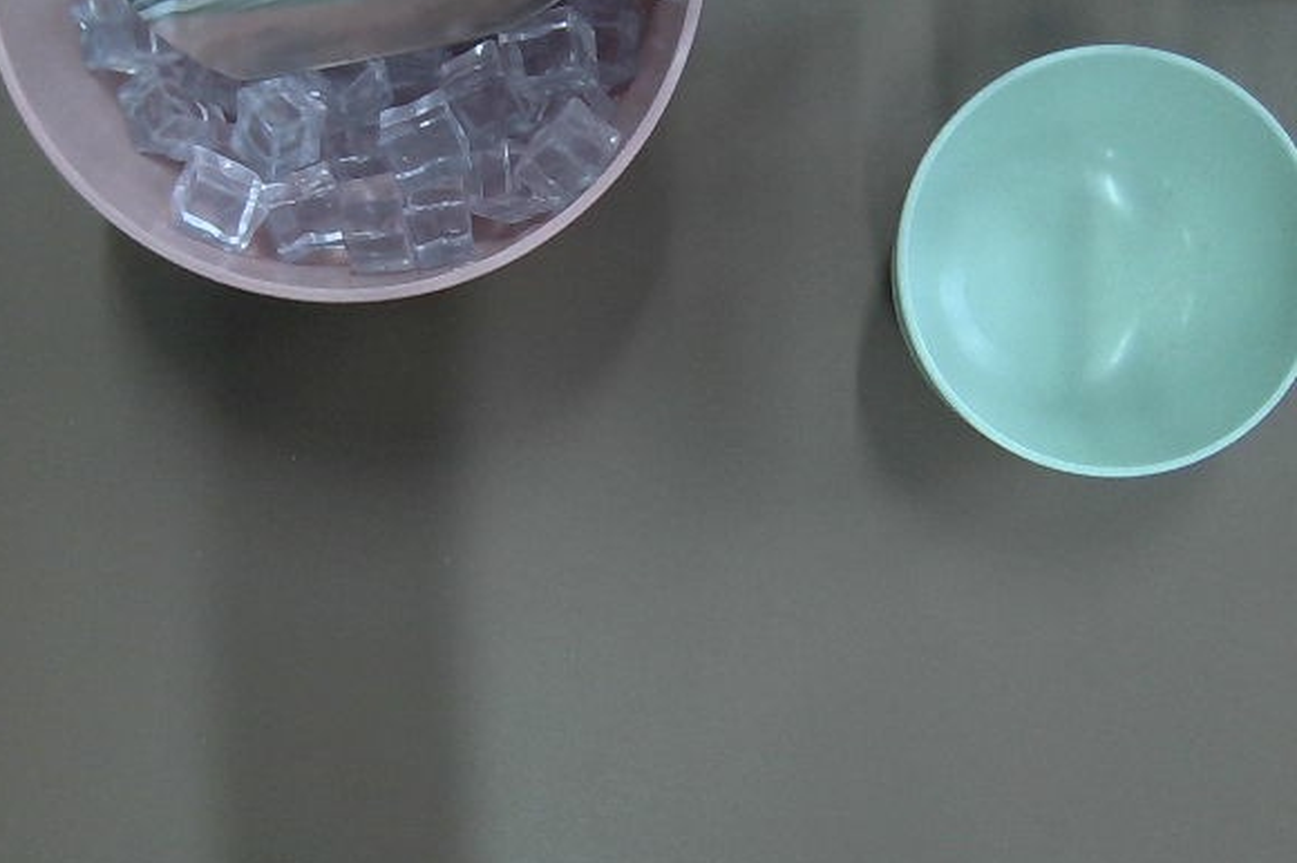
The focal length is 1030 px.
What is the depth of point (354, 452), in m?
0.382
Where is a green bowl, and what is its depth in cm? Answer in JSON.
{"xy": [1096, 251], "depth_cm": 37.5}
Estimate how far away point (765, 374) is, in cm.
38.3
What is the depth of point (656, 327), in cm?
38.2
